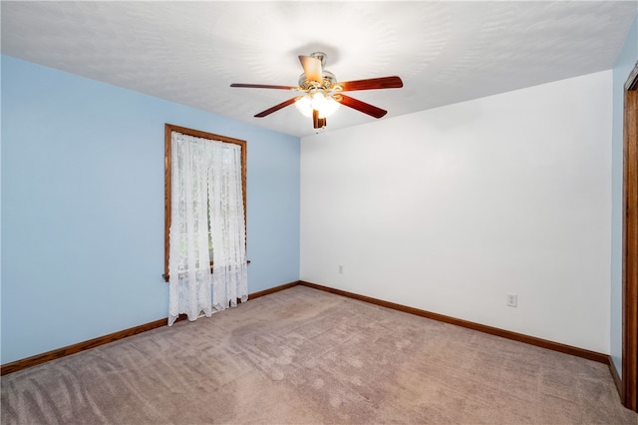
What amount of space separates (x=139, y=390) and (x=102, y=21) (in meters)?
2.48

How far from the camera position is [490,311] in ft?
9.87

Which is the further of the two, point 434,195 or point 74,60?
point 434,195

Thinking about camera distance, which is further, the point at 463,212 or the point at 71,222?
the point at 463,212

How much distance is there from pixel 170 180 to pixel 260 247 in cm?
155

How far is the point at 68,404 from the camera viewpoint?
76.0 inches

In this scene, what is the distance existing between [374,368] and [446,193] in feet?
6.64

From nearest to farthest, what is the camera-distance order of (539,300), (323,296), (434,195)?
(539,300) → (434,195) → (323,296)

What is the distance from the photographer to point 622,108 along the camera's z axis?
82.7 inches

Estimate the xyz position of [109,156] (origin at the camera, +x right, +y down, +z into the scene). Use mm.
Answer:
(-2011, -540, 2773)

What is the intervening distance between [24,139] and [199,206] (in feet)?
5.04

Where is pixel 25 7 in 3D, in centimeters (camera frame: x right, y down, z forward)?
(-171, -119, 168)

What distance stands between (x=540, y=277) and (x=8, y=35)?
464cm

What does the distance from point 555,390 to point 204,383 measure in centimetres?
256

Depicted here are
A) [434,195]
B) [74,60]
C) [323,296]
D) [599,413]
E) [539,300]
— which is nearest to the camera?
[599,413]

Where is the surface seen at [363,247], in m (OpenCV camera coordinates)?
(0.62, 0.49, 4.05)

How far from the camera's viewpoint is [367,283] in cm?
399

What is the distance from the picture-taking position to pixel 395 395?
2029 mm

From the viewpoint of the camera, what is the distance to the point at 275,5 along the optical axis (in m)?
1.65

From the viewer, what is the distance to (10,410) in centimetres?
185

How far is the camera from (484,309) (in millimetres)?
3043

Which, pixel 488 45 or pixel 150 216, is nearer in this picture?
pixel 488 45

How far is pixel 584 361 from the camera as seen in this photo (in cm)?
246
